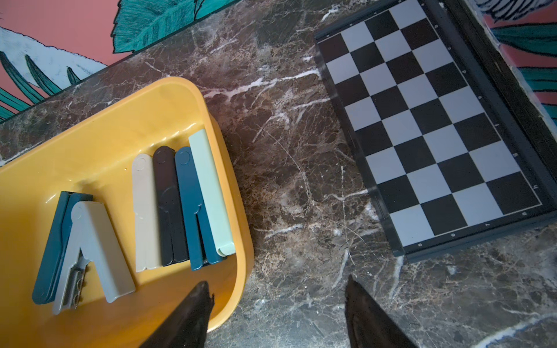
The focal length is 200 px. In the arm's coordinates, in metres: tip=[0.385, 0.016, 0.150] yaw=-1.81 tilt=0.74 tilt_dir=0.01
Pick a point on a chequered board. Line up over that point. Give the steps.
Chequered board: at (451, 181)
Spot straight below the gripper: (303, 256)
Error right in the picture ≈ 0.138 m
Error up in the picture ≈ 0.068 m
Picture right, in the arm's axes = (cos(yaw), sin(yaw)) = (cos(-1.81), sin(-1.81)) = (-0.237, -0.972)
Picture up, in the arm's axes = (-sin(yaw), cos(yaw)) = (0.972, -0.237)
Move = error right × picture right + error up × picture up = 0.138 × (-0.237, -0.972) + 0.068 × (0.972, -0.237) = (0.033, -0.150) m
Goal = tip + move = (0.385, 0.016) + (0.033, -0.150) = (0.418, -0.134) m
Distance to move = √(0.033² + (-0.150)²) = 0.154 m
Lined up before the move (within 0.02 m)? 0.154 ≥ 0.02, so no
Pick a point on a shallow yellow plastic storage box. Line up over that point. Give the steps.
Shallow yellow plastic storage box: at (84, 160)
Spot straight below the gripper: (303, 256)
Error right in the picture ≈ -0.311 m
Error up in the picture ≈ 0.118 m
Picture right, in the arm's axes = (cos(yaw), sin(yaw)) = (cos(-1.81), sin(-1.81)) = (-0.237, -0.972)
Picture up, in the arm's axes = (-sin(yaw), cos(yaw)) = (0.972, -0.237)
Move = error right × picture right + error up × picture up = -0.311 × (-0.237, -0.972) + 0.118 × (0.972, -0.237) = (0.188, 0.274) m
Goal = tip + move = (0.385, 0.016) + (0.188, 0.274) = (0.573, 0.290) m
Distance to move = √(0.188² + 0.274²) = 0.332 m
Lined up before the move (within 0.02 m)? 0.332 ≥ 0.02, so no
